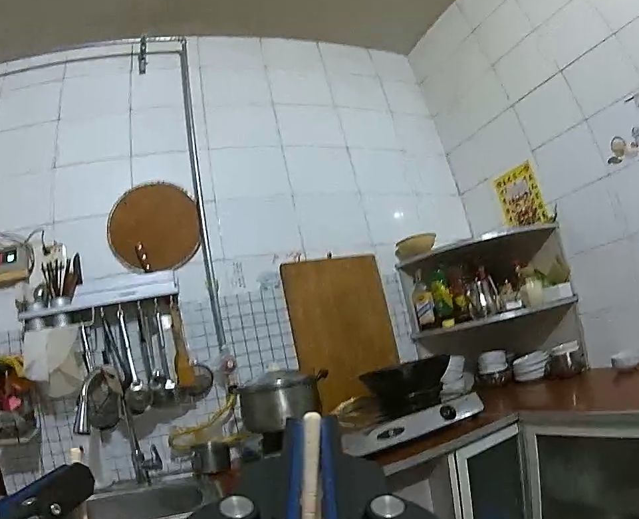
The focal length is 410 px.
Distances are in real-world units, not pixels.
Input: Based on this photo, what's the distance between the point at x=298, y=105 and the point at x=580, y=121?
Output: Roughly 1.27 meters.
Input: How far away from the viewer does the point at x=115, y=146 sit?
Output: 1.50 meters.
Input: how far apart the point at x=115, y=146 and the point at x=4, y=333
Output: Estimated: 0.86 meters.
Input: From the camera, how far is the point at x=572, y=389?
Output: That's 1.16 meters.
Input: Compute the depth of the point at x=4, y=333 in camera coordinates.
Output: The depth is 1.14 meters.
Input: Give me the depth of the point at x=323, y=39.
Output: It's about 2.08 meters away.
